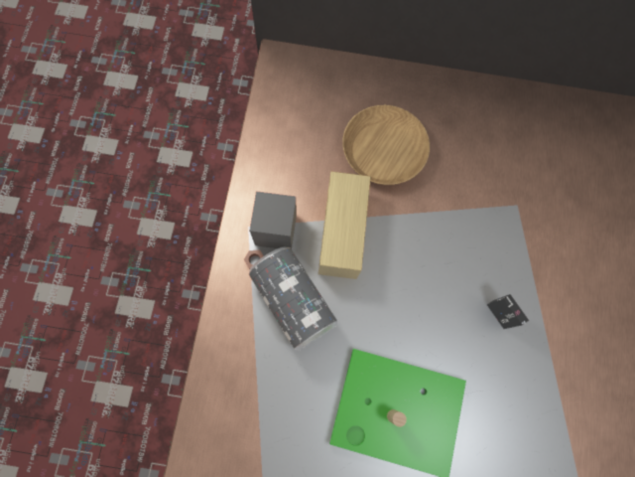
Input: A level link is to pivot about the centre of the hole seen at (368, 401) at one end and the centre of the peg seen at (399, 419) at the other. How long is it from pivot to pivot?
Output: 37 mm.
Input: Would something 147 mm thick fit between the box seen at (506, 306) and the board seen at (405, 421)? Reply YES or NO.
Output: NO.
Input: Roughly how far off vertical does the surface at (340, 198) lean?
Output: 90°.
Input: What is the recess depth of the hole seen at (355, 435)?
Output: 5 mm.
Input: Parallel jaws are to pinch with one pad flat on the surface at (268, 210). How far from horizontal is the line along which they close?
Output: 90°.
